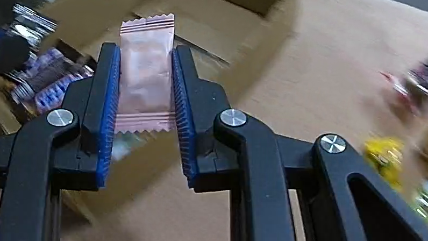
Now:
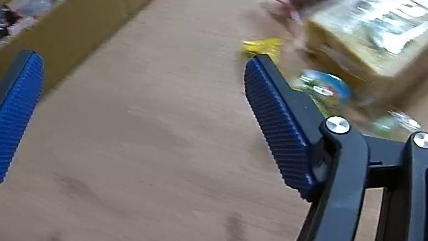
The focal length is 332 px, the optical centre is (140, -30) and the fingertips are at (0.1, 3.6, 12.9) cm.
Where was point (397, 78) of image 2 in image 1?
out of view
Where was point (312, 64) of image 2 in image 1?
[426, 172]
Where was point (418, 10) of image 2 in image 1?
out of view
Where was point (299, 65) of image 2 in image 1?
[417, 176]
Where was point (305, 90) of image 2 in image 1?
[420, 204]
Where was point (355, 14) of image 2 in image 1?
out of view
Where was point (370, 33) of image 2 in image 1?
out of view
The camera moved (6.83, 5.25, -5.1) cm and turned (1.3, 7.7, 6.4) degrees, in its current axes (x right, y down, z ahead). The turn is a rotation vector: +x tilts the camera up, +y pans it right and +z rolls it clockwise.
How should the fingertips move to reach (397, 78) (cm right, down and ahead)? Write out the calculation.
Same point in image 1: out of view, so can't triangulate
Depth ≈ 14.7 cm
Right of the camera ≈ 15.5 cm
Down from the camera ≈ 6.5 cm
From the fingertips = (right, down, depth) - fingertips = (15.5, 6.5, 14.7) - (0.1, 3.6, 12.9) = (15.4, 2.9, 1.8) cm
Between the fingers? no
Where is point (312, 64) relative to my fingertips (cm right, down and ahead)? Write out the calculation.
Same point in image 1: (426, 172)
Lens distortion: too large to triangulate
Depth ≈ 20.9 cm
Right of the camera ≈ 12.4 cm
Down from the camera ≈ 6.8 cm
From the fingertips = (right, down, depth) - fingertips = (12.4, 6.8, 20.9) - (0.1, 3.6, 12.9) = (12.3, 3.2, 8.0) cm
Between the fingers? no
